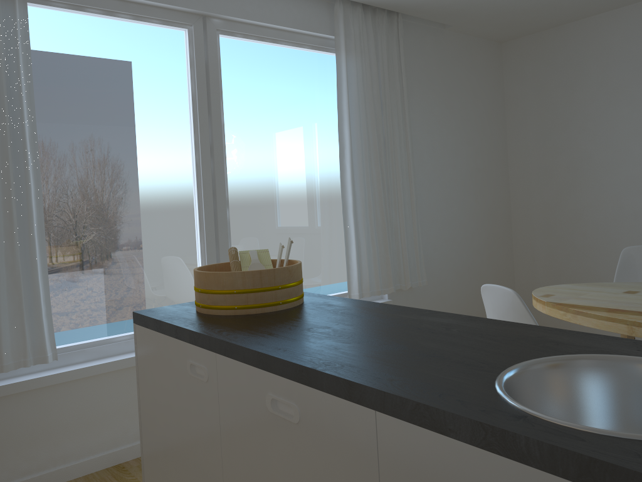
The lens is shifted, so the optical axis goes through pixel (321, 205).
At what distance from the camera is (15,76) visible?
2.60 m

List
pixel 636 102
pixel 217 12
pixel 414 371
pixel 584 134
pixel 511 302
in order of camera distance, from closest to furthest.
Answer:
pixel 414 371, pixel 511 302, pixel 217 12, pixel 636 102, pixel 584 134

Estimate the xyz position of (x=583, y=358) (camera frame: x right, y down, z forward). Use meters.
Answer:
(0.52, 0.30, 1.10)

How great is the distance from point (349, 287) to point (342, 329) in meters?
2.40

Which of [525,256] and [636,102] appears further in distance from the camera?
[525,256]

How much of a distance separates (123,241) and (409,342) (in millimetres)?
2163

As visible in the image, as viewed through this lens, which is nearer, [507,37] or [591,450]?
[591,450]

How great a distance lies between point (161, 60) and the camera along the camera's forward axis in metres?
3.21

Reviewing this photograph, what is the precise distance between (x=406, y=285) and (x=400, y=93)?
146 centimetres

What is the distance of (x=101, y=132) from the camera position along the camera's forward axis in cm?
298

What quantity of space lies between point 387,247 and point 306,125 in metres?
1.04

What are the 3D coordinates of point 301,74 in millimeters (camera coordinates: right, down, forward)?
(-137, -910, 3842)

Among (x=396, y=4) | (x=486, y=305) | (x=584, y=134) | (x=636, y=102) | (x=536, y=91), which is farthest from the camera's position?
(x=536, y=91)

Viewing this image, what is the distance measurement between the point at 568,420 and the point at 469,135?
4009 mm

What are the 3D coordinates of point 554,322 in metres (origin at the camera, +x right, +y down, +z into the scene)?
(2.08, 1.04, 4.95)

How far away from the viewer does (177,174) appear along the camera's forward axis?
3.25 meters

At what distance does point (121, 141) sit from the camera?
10.00 ft

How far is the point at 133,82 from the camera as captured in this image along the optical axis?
3.10 m

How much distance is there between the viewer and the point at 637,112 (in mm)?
4329

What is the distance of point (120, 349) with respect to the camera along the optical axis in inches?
117

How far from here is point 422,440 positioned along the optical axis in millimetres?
912

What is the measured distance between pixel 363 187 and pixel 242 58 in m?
1.20

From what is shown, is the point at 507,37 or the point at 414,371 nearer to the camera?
the point at 414,371
